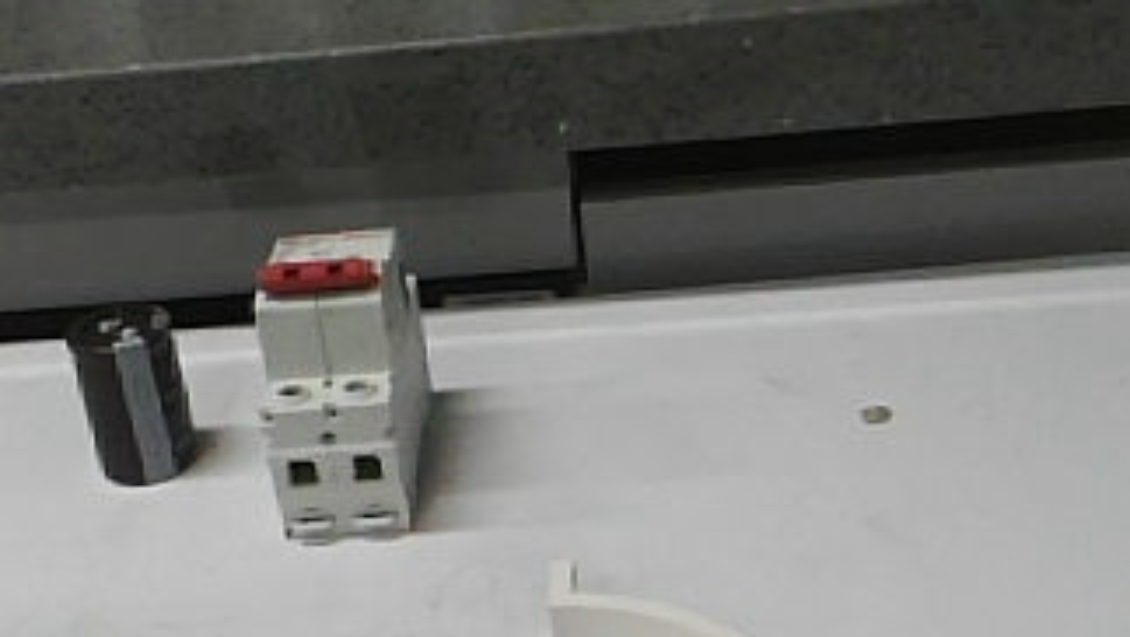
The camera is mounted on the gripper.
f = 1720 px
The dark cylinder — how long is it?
52 mm

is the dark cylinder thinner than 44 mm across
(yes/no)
Yes

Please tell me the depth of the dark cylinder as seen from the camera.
486 mm

